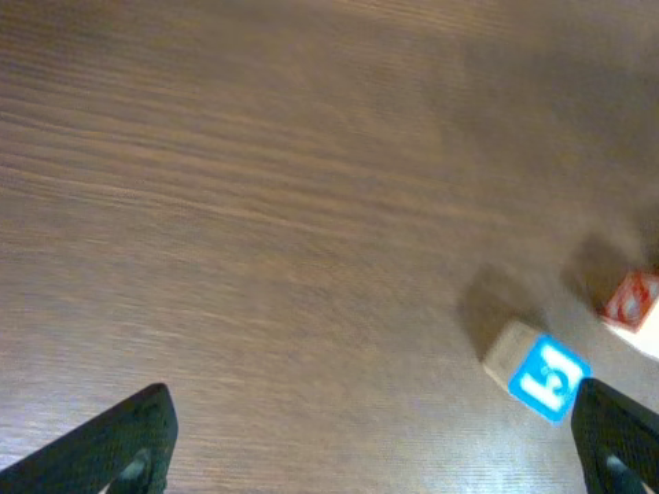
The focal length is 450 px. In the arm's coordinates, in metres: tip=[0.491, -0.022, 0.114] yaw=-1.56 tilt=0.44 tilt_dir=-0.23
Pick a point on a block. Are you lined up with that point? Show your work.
Block: pixel (536, 369)
Going straight down, the gripper lands at: (347, 311)
Gap right in the image: about 0.082 m
Gap up in the image: about -0.022 m
Image right, in the arm's axes = (cos(yaw), sin(yaw)) = (cos(-1.56), sin(-1.56)) = (0.011, -1.000)
Image up, in the arm's axes = (-sin(yaw), cos(yaw)) = (1.000, 0.011)
Move = gap right * image right + gap up * image up = 0.082 * (0.011, -1.000) + (-0.022) * (1.000, 0.011) = (-0.021, -0.082) m
Goal = tip + move = (0.491, -0.022) + (-0.021, -0.082) = (0.470, -0.104) m
Length of the move = sqrt((-0.021)^2 + (-0.082)^2) = 0.085 m
Lined up (within 0.02 m)? 0.085 >= 0.02, so no
